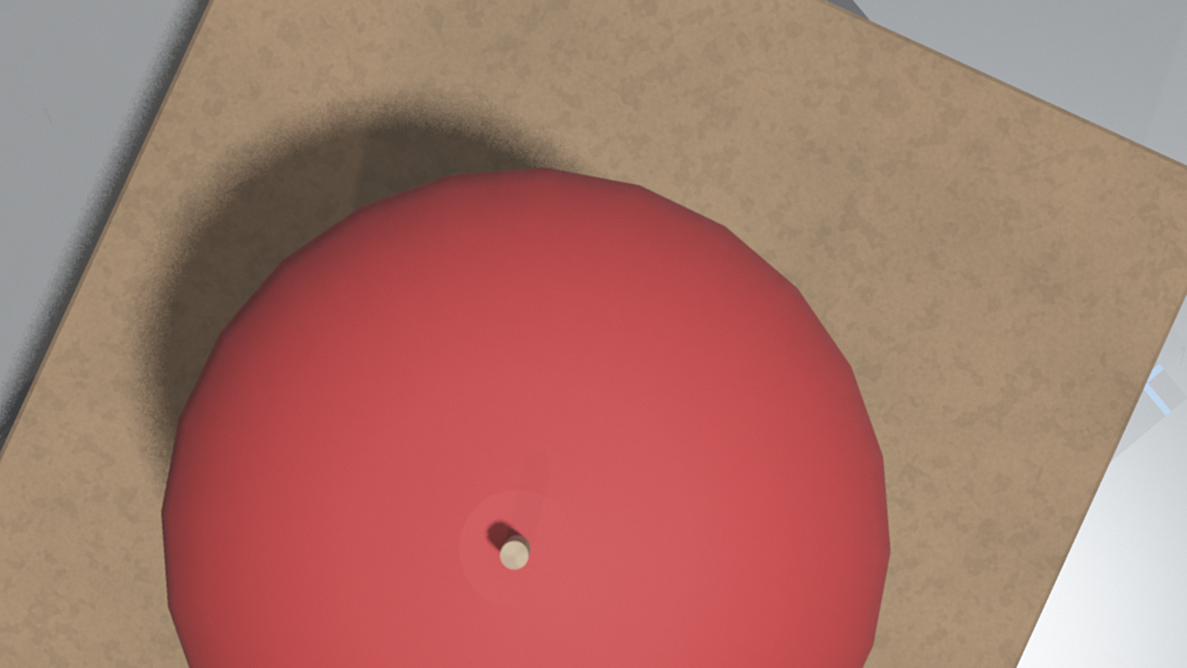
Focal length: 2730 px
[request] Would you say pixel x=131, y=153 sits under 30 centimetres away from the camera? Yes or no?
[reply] no
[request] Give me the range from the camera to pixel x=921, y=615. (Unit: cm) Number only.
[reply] 43.2
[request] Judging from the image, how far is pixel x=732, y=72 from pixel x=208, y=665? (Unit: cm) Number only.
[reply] 18.9
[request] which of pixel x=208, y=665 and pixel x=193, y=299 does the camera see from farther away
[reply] pixel x=193, y=299
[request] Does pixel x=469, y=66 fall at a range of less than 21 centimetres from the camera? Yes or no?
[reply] no
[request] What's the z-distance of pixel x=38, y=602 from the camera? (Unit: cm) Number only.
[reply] 43.2
